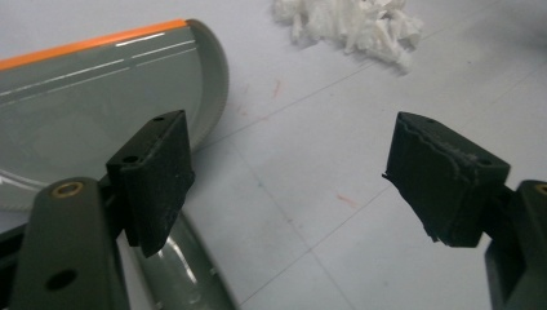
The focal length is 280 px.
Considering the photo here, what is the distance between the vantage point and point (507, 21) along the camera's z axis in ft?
1.087

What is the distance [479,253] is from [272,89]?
0.180 meters

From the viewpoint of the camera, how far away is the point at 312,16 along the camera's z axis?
0.251m

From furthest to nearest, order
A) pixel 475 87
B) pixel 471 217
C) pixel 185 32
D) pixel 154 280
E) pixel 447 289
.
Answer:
pixel 475 87, pixel 185 32, pixel 447 289, pixel 154 280, pixel 471 217

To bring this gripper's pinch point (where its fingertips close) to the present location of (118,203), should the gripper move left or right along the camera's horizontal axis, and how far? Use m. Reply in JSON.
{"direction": "left", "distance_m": 0.047}

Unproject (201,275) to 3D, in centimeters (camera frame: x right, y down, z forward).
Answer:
(-3.8, 6.3, 14.7)

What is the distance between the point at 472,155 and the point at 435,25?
29.3 cm

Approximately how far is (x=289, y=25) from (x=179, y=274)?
23.1 centimetres

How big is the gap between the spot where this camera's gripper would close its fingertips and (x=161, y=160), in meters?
0.046

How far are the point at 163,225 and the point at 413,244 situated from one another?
0.506 ft

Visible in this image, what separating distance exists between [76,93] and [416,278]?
249 millimetres

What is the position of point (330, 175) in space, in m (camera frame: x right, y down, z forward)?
(0.039, 0.013, 0.190)

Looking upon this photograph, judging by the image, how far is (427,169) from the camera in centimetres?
8.7

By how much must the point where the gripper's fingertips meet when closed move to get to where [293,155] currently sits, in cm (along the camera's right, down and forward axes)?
(0.9, 0.5, 8.6)

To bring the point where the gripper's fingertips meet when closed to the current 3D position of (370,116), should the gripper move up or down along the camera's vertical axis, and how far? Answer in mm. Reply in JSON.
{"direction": "up", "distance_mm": 26}

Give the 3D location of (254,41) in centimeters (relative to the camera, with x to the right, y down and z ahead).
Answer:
(-1.7, -10.0, 24.6)

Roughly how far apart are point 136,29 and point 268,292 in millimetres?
221

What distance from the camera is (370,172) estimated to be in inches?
7.70

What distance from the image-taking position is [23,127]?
0.173m

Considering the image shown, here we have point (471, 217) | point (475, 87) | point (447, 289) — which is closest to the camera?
point (471, 217)

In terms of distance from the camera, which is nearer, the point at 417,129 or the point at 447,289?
the point at 417,129

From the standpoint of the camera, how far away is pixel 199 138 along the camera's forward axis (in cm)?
18.4

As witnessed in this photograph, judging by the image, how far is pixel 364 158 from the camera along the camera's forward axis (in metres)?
0.201

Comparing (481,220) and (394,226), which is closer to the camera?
(481,220)

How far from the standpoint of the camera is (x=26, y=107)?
0.180 metres

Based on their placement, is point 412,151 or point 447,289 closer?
point 412,151

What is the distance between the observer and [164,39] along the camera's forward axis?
0.749 feet
